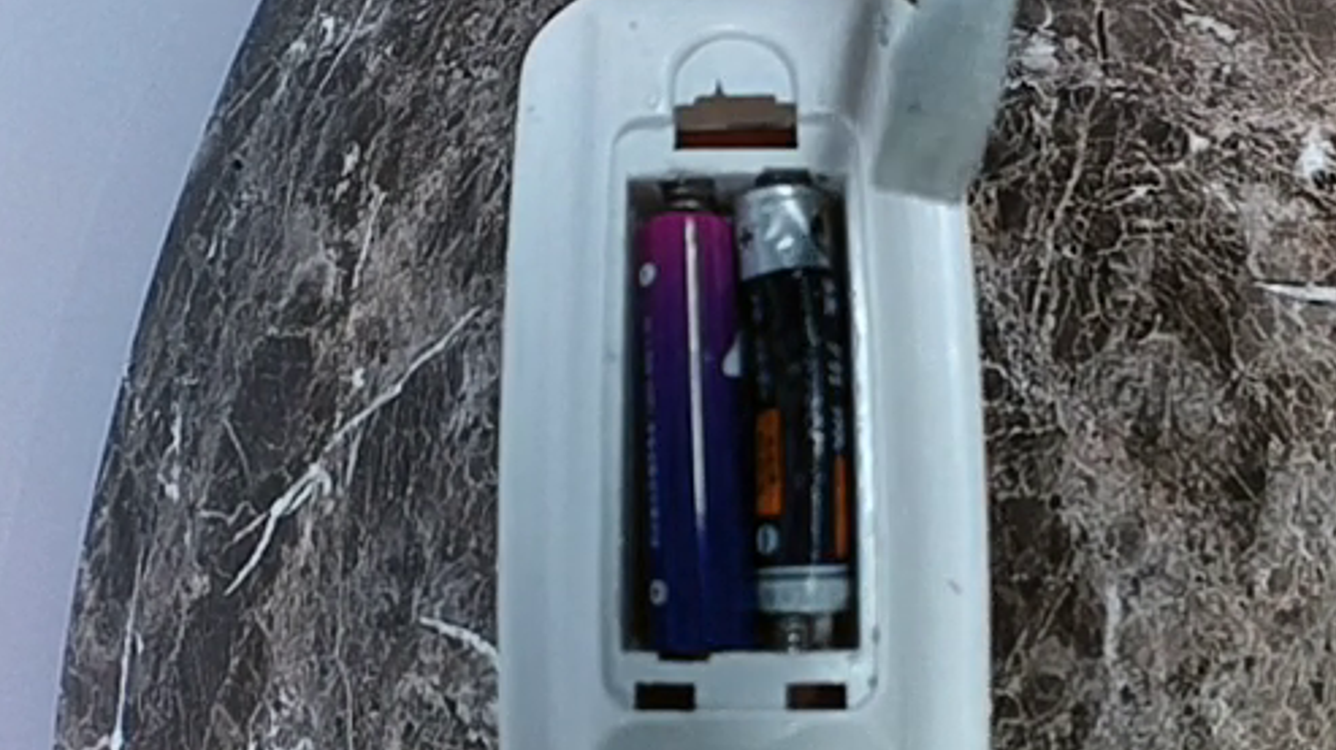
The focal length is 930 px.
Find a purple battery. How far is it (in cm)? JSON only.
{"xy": [684, 258], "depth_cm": 9.0}
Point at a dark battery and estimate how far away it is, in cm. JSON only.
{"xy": [787, 220], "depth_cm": 9.0}
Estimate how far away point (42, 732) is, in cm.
43.2
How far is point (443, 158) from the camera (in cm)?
34.2
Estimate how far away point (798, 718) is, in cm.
8.1
